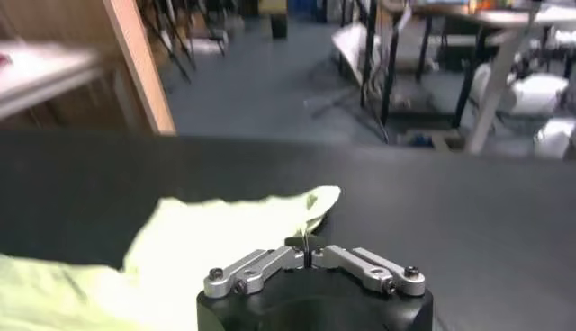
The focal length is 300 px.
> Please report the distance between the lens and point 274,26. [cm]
approx. 468.9 centimetres
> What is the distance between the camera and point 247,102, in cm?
approx. 257.7 centimetres
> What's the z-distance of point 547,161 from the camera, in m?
approx. 0.308 metres
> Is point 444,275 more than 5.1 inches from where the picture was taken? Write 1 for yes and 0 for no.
1
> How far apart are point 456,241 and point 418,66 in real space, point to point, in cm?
approx. 316.3 centimetres
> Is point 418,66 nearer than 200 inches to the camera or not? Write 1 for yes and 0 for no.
1
